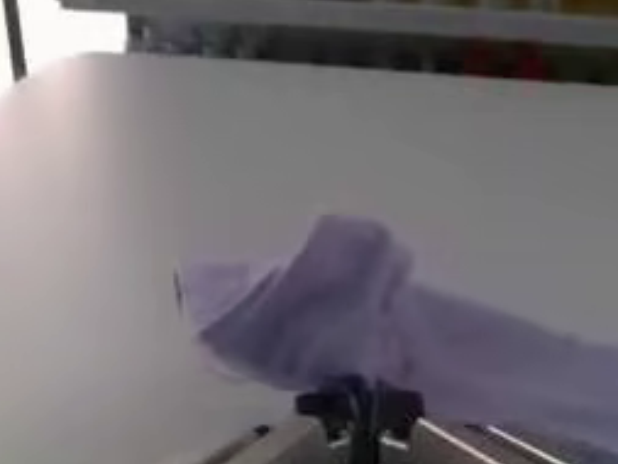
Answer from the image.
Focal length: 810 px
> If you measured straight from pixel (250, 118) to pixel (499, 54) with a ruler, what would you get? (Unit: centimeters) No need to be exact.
~81 cm
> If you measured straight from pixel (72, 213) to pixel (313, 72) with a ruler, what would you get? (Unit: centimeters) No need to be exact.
~27 cm
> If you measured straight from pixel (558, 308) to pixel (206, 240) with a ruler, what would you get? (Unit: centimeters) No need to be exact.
~17 cm
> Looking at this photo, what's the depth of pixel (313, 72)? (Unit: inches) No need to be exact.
~25 in
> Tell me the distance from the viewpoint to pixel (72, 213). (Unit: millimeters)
~423 mm
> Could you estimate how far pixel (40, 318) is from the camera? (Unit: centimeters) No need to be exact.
~34 cm
